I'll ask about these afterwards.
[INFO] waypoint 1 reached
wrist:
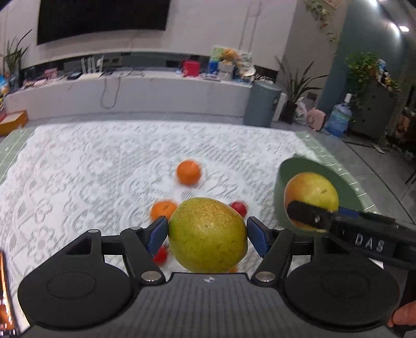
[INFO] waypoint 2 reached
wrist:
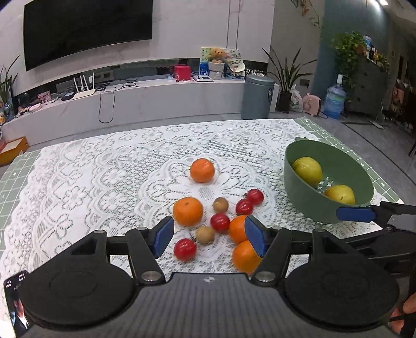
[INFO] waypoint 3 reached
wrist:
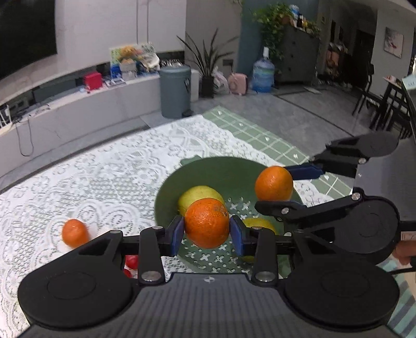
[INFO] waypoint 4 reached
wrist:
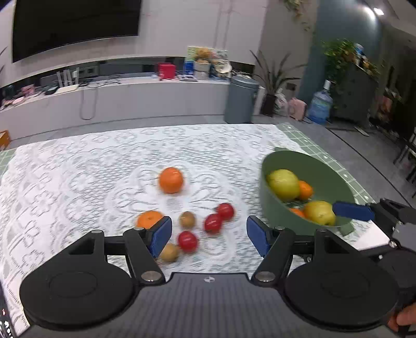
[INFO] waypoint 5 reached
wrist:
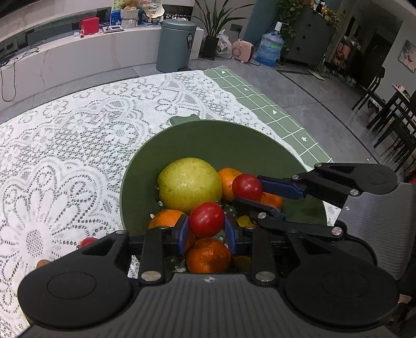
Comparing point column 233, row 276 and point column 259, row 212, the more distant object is point column 259, row 212.
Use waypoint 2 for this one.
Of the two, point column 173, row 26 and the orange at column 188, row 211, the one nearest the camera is the orange at column 188, row 211.
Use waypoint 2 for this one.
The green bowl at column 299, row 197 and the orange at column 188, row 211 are 181mm apart.
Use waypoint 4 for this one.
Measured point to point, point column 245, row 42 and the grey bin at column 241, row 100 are 736mm apart.
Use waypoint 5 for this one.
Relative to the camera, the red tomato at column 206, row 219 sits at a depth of 141mm.
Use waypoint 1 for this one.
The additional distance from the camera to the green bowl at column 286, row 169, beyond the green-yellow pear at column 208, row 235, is 232mm.
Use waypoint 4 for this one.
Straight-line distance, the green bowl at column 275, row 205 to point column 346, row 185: 187mm.
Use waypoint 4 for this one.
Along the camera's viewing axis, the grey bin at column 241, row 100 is 1488mm out.
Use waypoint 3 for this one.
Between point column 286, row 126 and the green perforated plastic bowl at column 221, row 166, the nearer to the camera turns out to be the green perforated plastic bowl at column 221, row 166.
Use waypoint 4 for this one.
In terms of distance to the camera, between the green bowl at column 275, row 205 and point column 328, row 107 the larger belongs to point column 328, row 107.
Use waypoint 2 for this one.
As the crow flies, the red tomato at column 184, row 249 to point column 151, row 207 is 114mm.
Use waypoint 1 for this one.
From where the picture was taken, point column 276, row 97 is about 1423mm away.
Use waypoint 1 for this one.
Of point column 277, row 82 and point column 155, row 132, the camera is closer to point column 155, row 132.
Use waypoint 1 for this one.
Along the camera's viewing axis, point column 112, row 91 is 1307mm out.
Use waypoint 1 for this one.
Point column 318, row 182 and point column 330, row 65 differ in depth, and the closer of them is point column 318, row 182.
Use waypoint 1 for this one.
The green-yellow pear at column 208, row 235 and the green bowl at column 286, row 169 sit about 281mm from each other.
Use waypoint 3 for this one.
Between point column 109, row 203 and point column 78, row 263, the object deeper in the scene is point column 109, row 203.
